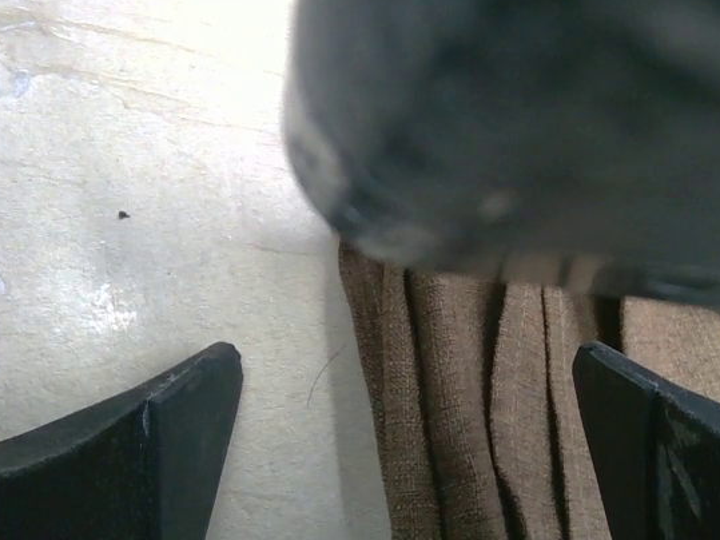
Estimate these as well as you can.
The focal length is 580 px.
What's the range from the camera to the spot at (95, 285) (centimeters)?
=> 15.8 cm.
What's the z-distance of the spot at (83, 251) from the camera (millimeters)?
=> 162 mm.
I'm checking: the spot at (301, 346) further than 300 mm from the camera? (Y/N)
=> N.
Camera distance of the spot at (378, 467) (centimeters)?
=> 15.7 cm.
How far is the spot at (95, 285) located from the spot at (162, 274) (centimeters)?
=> 1.7 cm.
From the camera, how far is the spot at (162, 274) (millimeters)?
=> 166 mm.
